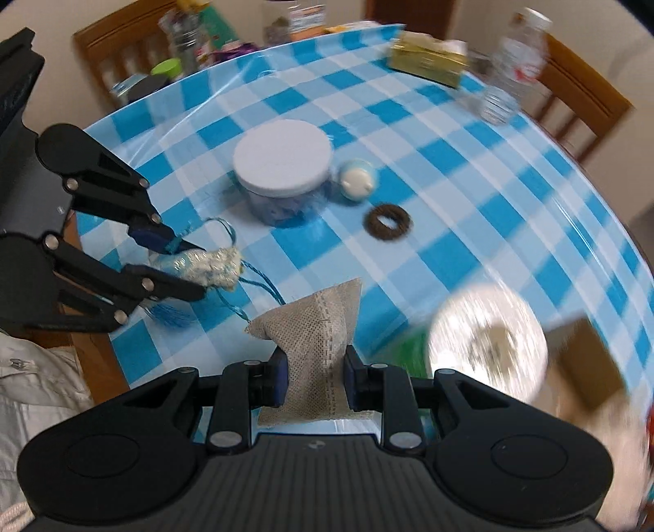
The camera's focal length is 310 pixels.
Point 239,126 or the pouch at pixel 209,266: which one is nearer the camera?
The pouch at pixel 209,266
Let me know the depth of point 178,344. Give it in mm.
276 millimeters
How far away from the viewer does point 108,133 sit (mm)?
313 millimeters
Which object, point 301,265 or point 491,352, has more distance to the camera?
Point 301,265
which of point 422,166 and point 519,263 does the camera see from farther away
Point 422,166
